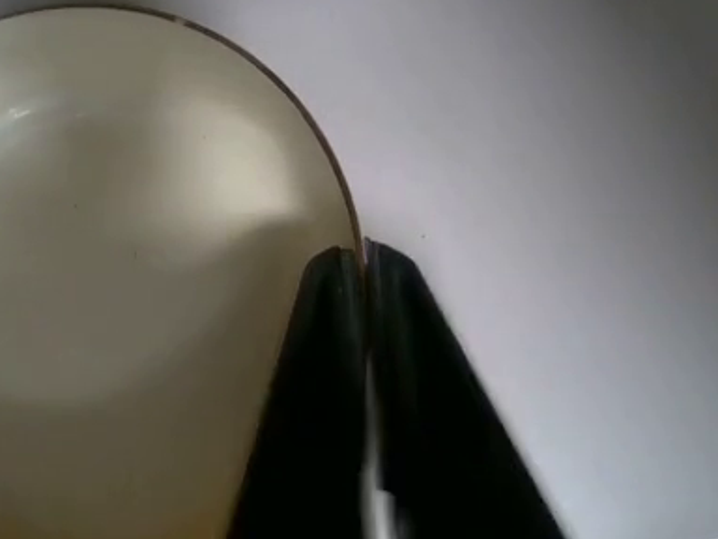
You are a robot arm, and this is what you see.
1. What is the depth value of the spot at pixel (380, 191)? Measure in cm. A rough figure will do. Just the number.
16
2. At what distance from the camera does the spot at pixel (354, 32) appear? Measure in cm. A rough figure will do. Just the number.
17
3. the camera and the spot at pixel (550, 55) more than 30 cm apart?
No
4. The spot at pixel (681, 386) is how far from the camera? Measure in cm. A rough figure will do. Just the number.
16
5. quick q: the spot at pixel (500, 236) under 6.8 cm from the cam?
No
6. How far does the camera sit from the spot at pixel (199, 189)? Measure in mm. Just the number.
170
